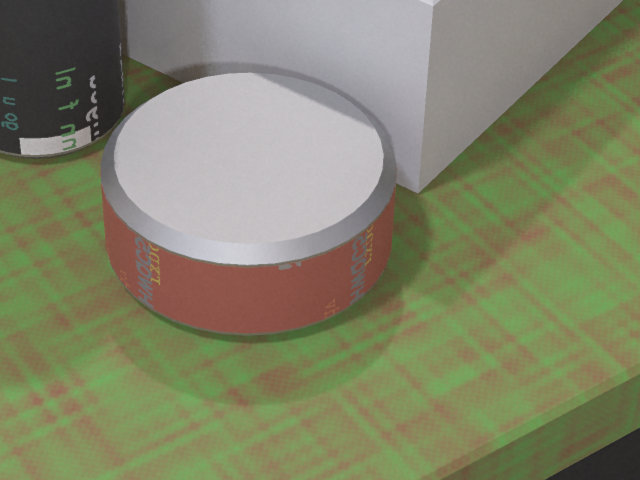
3D dist the can seen at column 248, row 203 to the surface at column 344, row 207 = 0.027 m
sensor-to-can seen at column 248, row 203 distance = 0.489 m
the surface at column 355, row 160 distance from the surface at column 32, row 135 = 0.107 m
range the surface at column 353, row 32 to the surface at column 595, row 186 = 0.093 m
dist the surface at column 72, row 187 to the surface at column 329, row 210 = 0.099 m
the surface at column 329, row 210 distance from lens = 0.488 m
depth at the surface at column 355, row 160 = 0.504 m
the surface at column 344, row 207 z distance from camera = 0.489 m
